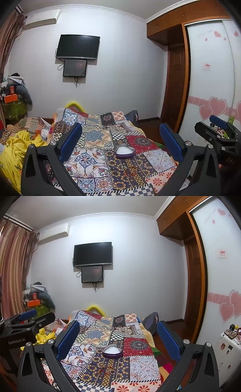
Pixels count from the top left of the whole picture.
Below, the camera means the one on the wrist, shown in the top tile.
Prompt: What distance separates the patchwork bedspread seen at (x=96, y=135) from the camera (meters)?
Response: around 0.554 meters

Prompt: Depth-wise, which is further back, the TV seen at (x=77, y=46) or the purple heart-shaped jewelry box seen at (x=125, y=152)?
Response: the TV

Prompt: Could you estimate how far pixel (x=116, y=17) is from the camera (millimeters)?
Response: around 1422 millimeters

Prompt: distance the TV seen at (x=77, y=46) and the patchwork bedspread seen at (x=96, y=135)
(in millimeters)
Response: around 1409 millimeters

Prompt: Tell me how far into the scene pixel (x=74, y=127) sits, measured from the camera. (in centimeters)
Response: around 9.5 centimeters

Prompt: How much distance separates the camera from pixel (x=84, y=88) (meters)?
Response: around 1.516 meters

